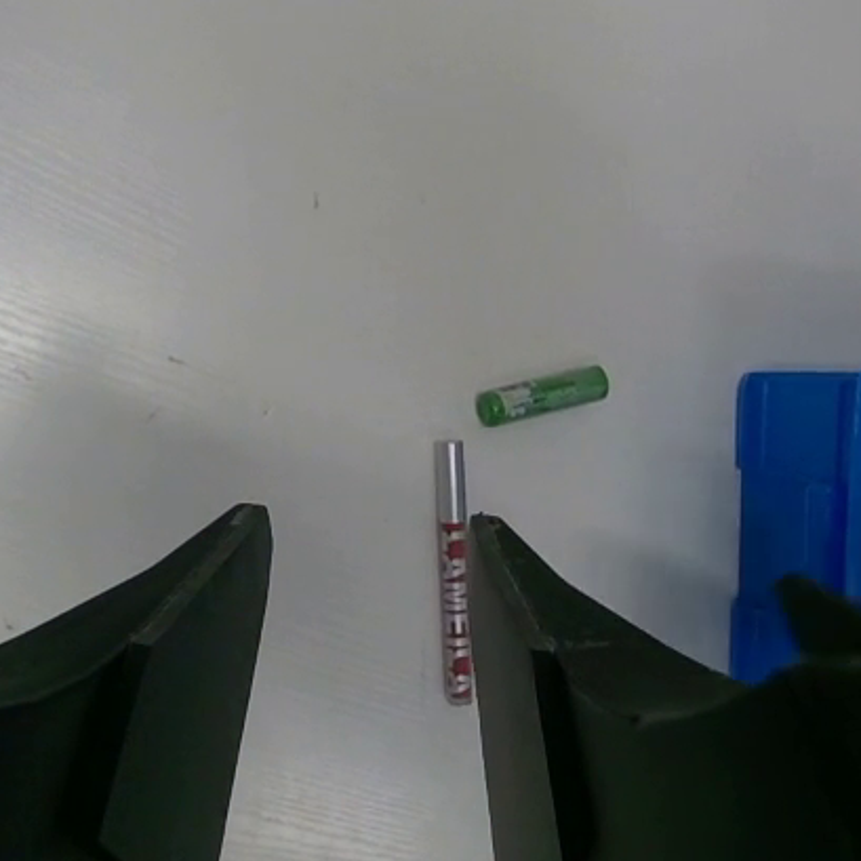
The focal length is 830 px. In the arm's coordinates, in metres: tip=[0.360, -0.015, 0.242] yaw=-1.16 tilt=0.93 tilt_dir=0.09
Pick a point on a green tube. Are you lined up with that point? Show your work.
Green tube: at (575, 386)
Where the gripper would land, going straight down: (179, 462)
Gap right in the picture ~ 0.191 m
Gap up in the picture ~ 0.037 m
Picture right, in the arm's axes = (cos(yaw), sin(yaw)) = (cos(-1.16), sin(-1.16)) = (0.399, -0.917)
Picture up, in the arm's axes = (-sin(yaw), cos(yaw)) = (0.917, 0.399)
Move = gap right * picture right + gap up * picture up = 0.191 * (0.399, -0.917) + 0.037 * (0.917, 0.399) = (0.110, -0.160) m
Goal = tip + move = (0.360, -0.015) + (0.110, -0.160) = (0.470, -0.175) m
Distance to move = sqrt(0.110**2 + (-0.160)**2) = 0.194 m
Lined up (within 0.02 m)? 0.194 >= 0.02, so no
